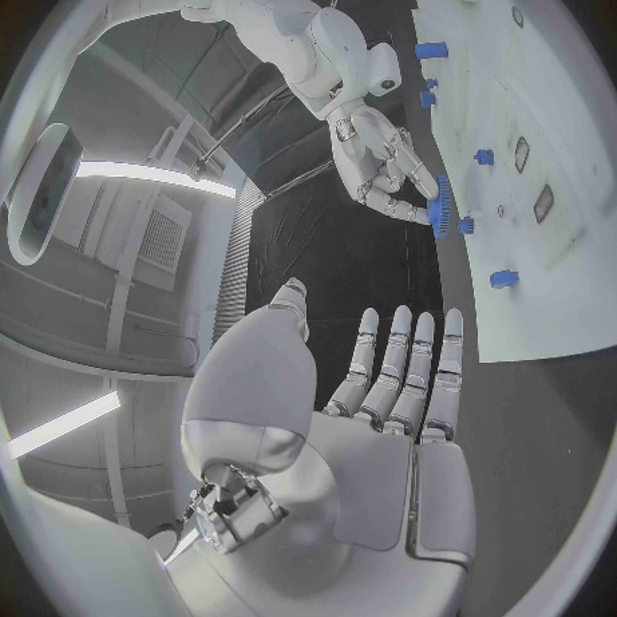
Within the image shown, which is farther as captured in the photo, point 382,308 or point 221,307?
point 221,307

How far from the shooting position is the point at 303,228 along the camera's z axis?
1.14 m

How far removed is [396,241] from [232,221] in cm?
176.3

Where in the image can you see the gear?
(441,204)

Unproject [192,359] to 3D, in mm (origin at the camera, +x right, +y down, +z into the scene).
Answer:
(-1526, 527, 2084)

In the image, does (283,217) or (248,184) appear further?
(248,184)

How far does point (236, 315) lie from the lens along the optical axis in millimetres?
1537

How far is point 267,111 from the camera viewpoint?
905 mm

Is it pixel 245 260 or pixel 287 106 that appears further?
pixel 245 260

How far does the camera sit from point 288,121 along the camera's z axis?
96.1 centimetres

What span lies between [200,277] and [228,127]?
5.035ft

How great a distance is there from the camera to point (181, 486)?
1.58 meters

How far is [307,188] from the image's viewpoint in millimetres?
1164

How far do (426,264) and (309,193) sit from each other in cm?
83.5

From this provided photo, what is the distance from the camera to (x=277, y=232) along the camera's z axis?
130.6 cm

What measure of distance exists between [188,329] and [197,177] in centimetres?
171.5

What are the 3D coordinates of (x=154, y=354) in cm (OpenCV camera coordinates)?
(-194.6, 45.4, 181.3)

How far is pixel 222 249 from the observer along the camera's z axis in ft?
6.46
